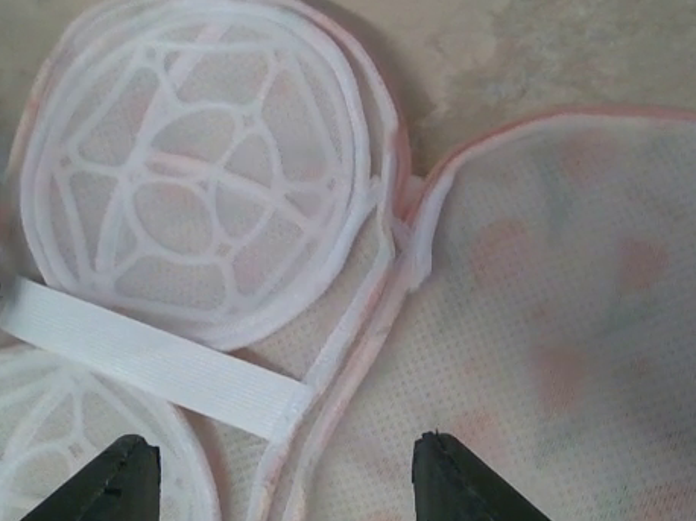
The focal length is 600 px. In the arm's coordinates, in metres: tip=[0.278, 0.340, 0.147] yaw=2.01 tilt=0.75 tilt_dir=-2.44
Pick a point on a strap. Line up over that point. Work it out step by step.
Strap: pixel (146, 354)
Going straight down, the gripper lands at: (371, 448)
Gap right in the picture ≈ -0.082 m
Gap up in the picture ≈ 0.033 m
Picture right, in the arm's axes = (cos(yaw), sin(yaw)) = (cos(2.01), sin(2.01)) = (-0.425, 0.905)
Picture up, in the arm's axes = (-sin(yaw), cos(yaw)) = (-0.905, -0.425)
Move = gap right * picture right + gap up * picture up = -0.082 * (-0.425, 0.905) + 0.033 * (-0.905, -0.425) = (0.005, -0.088) m
Goal = tip + move = (0.278, 0.340) + (0.005, -0.088) = (0.283, 0.252) m
Distance to move = sqrt(0.005^2 + (-0.088)^2) = 0.088 m
Lined up already (within 0.02 m)? 0.088 >= 0.02, so no
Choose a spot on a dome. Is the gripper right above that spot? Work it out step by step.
Dome: pixel (199, 176)
Going straight down, the gripper lands at: (371, 448)
Gap right in the picture ≈ -0.070 m
Gap up in the picture ≈ 0.110 m
Picture right, in the arm's axes = (cos(yaw), sin(yaw)) = (cos(2.01), sin(2.01)) = (-0.425, 0.905)
Picture up, in the arm's axes = (-sin(yaw), cos(yaw)) = (-0.905, -0.425)
Move = gap right * picture right + gap up * picture up = -0.070 * (-0.425, 0.905) + 0.110 * (-0.905, -0.425) = (-0.070, -0.110) m
Goal = tip + move = (0.278, 0.340) + (-0.070, -0.110) = (0.208, 0.230) m
Distance to move = sqrt((-0.070)^2 + (-0.110)^2) = 0.130 m
Lined up (within 0.02 m)? 0.130 >= 0.02, so no
